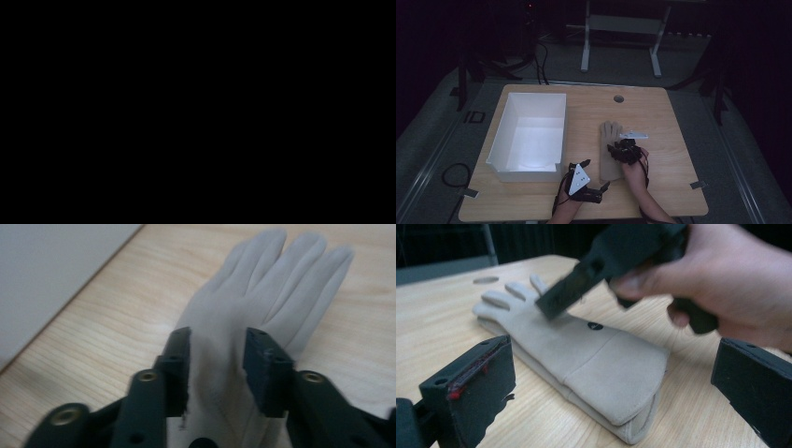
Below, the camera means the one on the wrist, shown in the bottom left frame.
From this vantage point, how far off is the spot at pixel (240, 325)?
about 4.0 in
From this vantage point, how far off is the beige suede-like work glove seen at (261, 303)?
about 4.1 in
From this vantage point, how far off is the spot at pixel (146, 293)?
about 7.8 in
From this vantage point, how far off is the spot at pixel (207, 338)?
about 4.1 in
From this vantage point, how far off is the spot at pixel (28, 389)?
about 6.4 in
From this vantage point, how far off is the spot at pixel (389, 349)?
about 5.4 in
